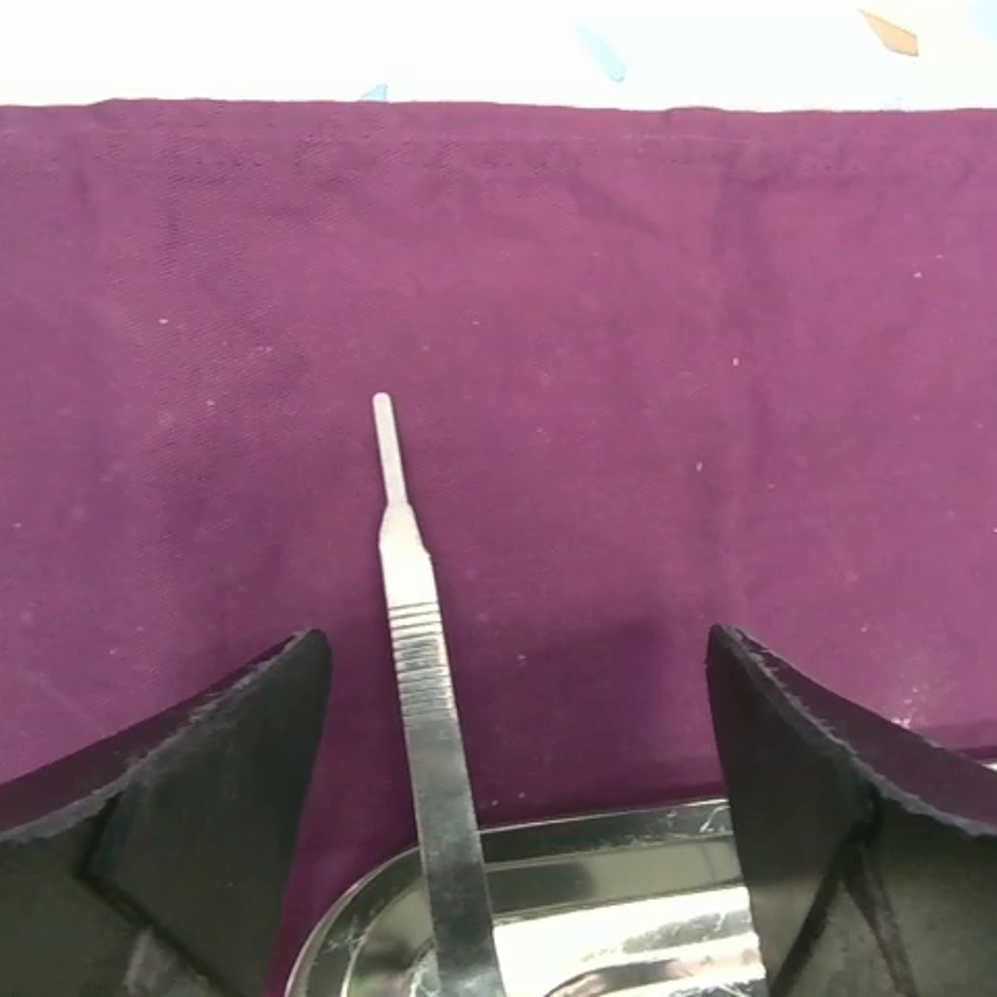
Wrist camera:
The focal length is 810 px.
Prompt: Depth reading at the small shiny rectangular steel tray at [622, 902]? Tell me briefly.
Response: Roughly 16.3 cm.

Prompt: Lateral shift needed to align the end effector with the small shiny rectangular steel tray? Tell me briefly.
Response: Approximately 2.0 cm to the right.

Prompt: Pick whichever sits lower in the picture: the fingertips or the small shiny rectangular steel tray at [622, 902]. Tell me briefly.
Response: In the picture, the small shiny rectangular steel tray at [622, 902] appears lower than the fingertips.

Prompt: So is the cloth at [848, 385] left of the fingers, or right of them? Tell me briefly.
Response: Right, judging by the image.

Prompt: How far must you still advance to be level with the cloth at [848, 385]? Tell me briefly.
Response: Around 5.9 cm forward.

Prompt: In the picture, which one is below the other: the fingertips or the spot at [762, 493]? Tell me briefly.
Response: The fingertips appear below the spot at [762, 493] in the picture.

